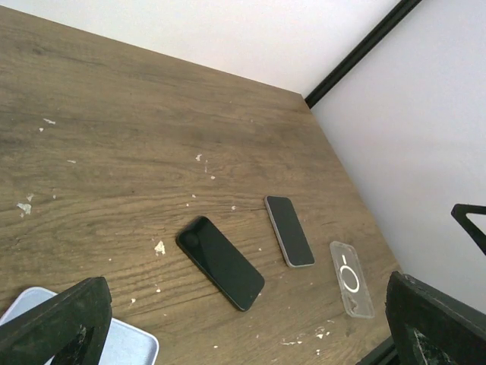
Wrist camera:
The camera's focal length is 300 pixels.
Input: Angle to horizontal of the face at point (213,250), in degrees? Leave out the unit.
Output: 0
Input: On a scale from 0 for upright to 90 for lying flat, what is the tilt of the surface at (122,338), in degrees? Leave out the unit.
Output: 88
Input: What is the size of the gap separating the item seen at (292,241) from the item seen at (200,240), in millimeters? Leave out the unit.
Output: 77
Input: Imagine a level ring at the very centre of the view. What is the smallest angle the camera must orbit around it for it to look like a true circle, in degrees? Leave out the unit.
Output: 50
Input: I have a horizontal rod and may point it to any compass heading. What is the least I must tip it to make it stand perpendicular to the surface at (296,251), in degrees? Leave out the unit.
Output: 90
